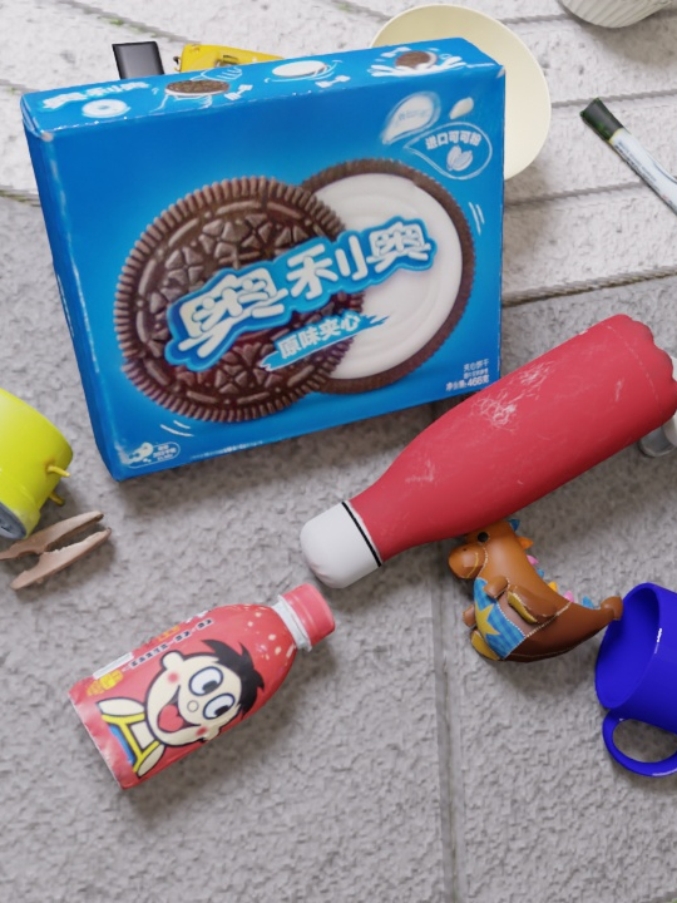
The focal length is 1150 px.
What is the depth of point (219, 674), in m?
0.583
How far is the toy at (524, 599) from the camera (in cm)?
69.2
